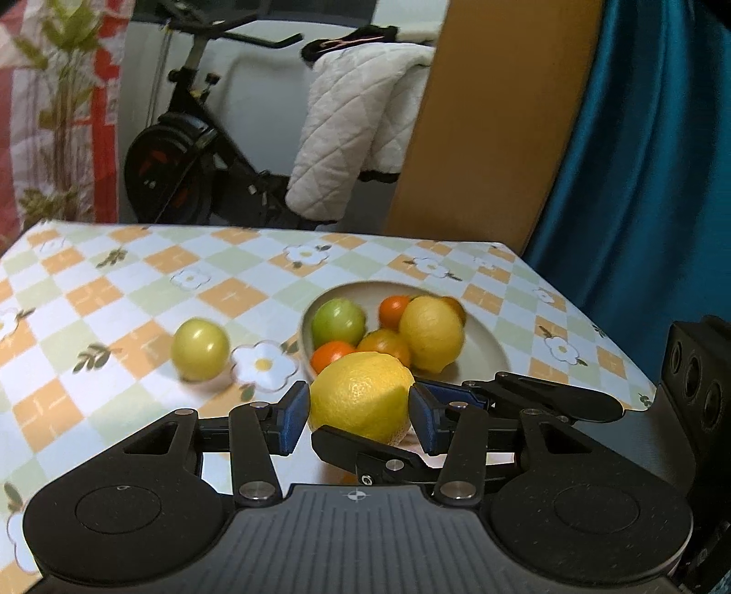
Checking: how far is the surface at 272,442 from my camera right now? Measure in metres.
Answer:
Around 0.099 metres.
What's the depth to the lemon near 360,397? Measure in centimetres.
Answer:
It's about 14.7 centimetres away.
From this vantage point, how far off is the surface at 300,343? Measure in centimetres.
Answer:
I'd estimate 26.3 centimetres.
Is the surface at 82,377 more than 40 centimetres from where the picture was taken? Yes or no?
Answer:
No.
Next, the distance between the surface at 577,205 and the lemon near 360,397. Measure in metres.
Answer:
Roughly 0.668 metres in a straight line.
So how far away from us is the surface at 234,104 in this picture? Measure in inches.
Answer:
It's 44.9 inches away.
